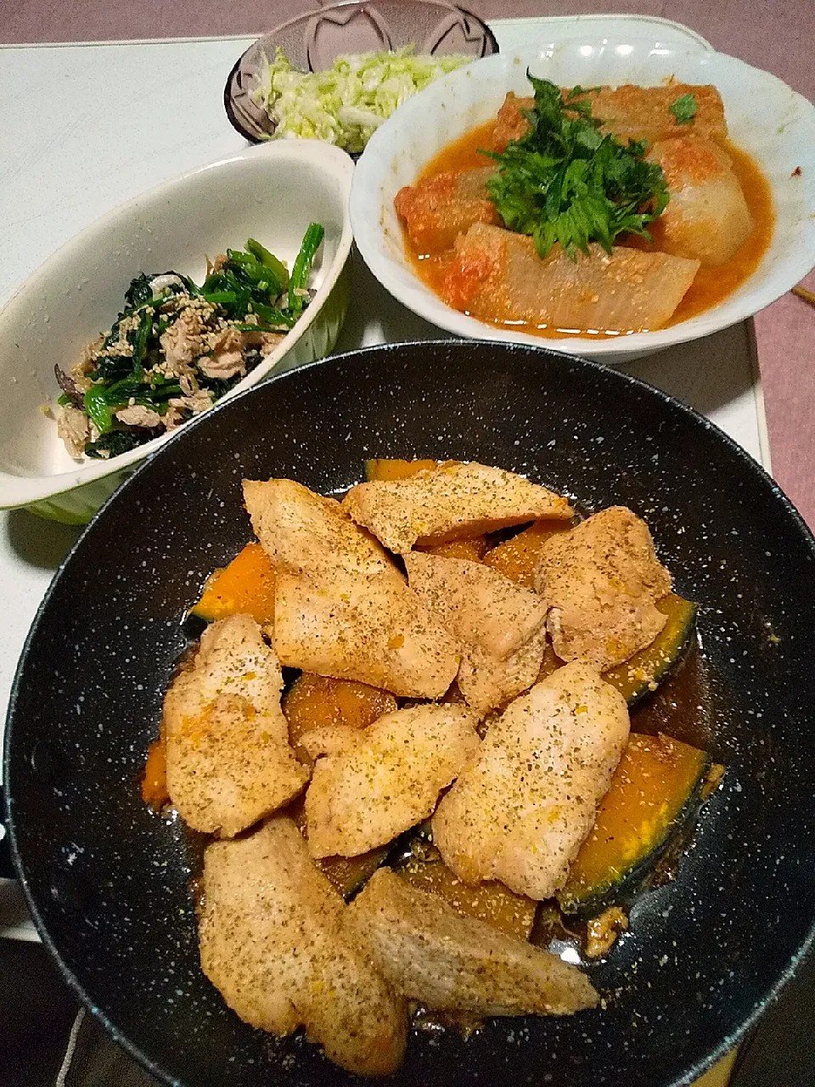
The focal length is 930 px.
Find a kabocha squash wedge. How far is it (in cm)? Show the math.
Location: (633, 819)
Edge pixels: (575, 911), (683, 744)
Span in the image = √((683 - 575)² + (911 - 744)²) = 199 px
Actual span ≈ 6.2 cm
Depth = focal length × actual span / span in the image = 930 × 6.2 / 199 = 29.0 cm
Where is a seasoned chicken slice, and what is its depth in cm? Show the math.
Location: (295, 951)
Edge pixels: (214, 842), (384, 1073)
Span in the image = √((384 - 214)² + (1073 - 842)²) = 287 px
Actual span ≈ 8.6 cm
Depth = focal length × actual span / span in the image = 930 × 8.6 / 287 = 27.9 cm
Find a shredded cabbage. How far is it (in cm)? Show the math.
Location: (345, 93)
Edge pixels: (258, 104), (470, 59)
Span in the image = √((470 - 258)² + (104 - 59)²) = 217 px
Actual span ≈ 11.4 cm
Depth = focal length × actual span / span in the image = 930 × 11.4 / 217 = 48.9 cm
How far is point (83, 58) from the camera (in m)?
0.582
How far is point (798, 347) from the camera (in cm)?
50.0
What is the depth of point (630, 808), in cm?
29.2
